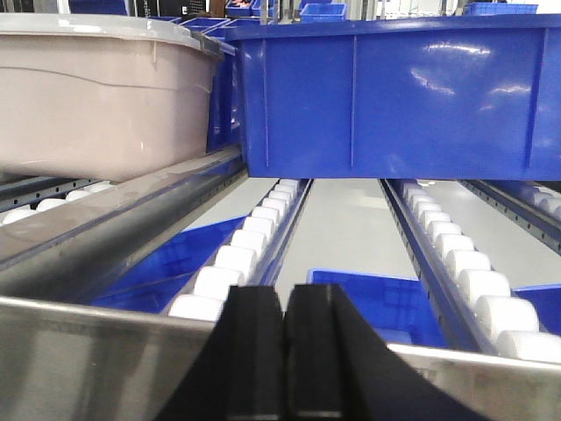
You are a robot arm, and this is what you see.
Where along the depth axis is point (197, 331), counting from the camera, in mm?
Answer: That's 137 mm.
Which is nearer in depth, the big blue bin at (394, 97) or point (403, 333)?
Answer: The big blue bin at (394, 97) is the nearer one.
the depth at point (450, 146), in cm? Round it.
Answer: 49 cm from the camera.
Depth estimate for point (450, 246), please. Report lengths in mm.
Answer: The camera is 315 mm from point (450, 246).
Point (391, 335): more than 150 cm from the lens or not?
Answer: No.
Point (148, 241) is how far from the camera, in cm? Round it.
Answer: I'd say 31 cm.
